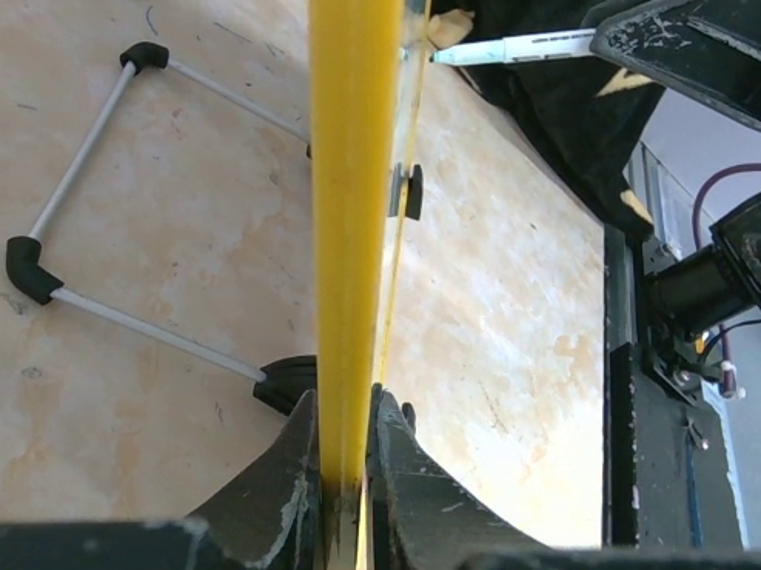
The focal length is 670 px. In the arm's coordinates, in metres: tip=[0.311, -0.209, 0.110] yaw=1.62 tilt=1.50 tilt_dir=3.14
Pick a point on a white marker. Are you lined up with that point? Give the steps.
White marker: at (553, 45)
Spot straight below the gripper: (173, 531)
Offset right in the image ≈ 0.083 m
Offset up in the image ≈ 0.175 m
Image right, in the arm's axes = (cos(yaw), sin(yaw)) = (cos(1.62), sin(1.62)) = (-0.049, 0.999)
Image up, in the arm's axes = (-sin(yaw), cos(yaw)) = (-0.999, -0.049)
Move = offset right × image right + offset up × image up = 0.083 × (-0.049, 0.999) + 0.175 × (-0.999, -0.049) = (-0.179, 0.074) m
Target = tip + move = (0.311, -0.209) + (-0.179, 0.074) = (0.132, -0.135) m
Length of the move = √((-0.179)² + 0.074²) = 0.194 m
Lined up (within 0.02 m)? 0.194 ≥ 0.02, so no
